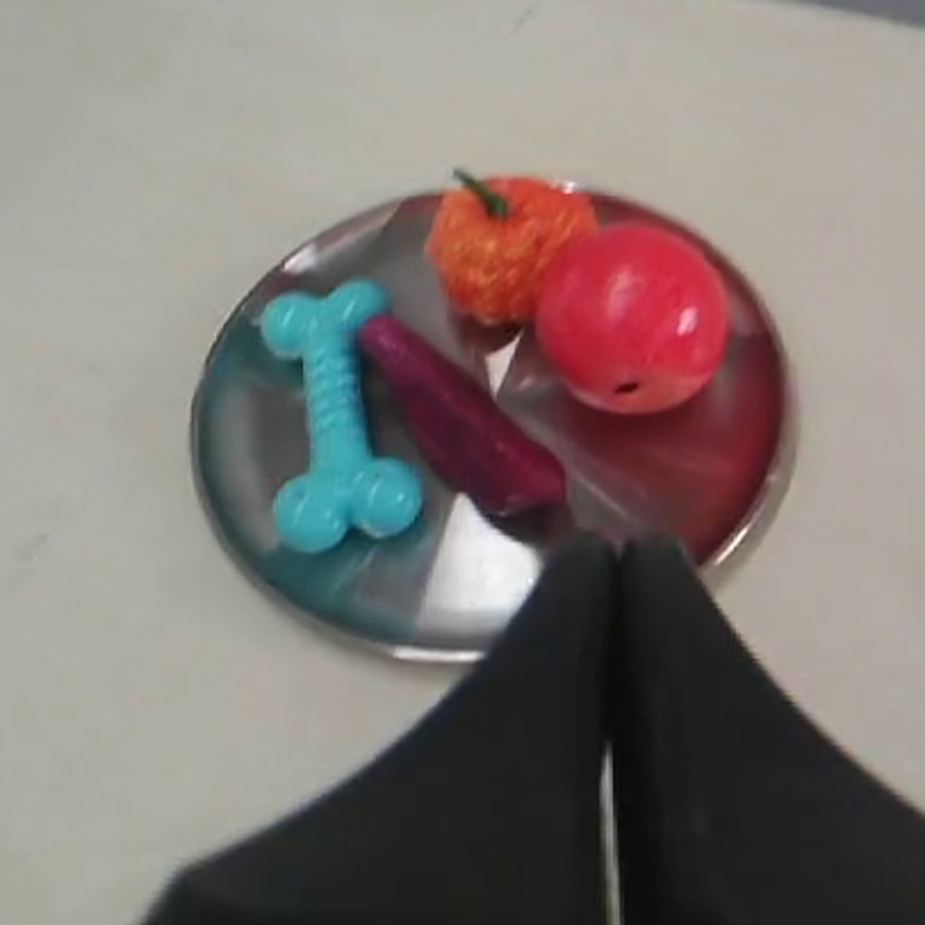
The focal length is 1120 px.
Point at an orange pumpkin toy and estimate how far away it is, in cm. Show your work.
Location: (500, 228)
Opposite edges: (459, 309), (539, 181)
Apparent span = √((539 - 459)² + (309 - 181)²) = 151 px
Physical span ≈ 7.0 cm
Distance from the camera = focal length · physical span / apparent span = 1120 · 7.0 / 151 = 51.9 cm
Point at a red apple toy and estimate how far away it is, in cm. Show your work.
Location: (632, 299)
Opposite edges: (536, 318), (727, 318)
Apparent span = 727 - 536 = 191 px
Physical span ≈ 8.0 cm
Distance from the camera = focal length · physical span / apparent span = 1120 · 8.0 / 191 = 46.9 cm
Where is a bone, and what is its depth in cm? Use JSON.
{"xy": [349, 490], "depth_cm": 45.3}
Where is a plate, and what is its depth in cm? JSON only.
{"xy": [698, 470], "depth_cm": 47.1}
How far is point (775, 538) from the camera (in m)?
0.457
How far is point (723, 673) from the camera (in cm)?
8.7
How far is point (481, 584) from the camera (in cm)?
44.6
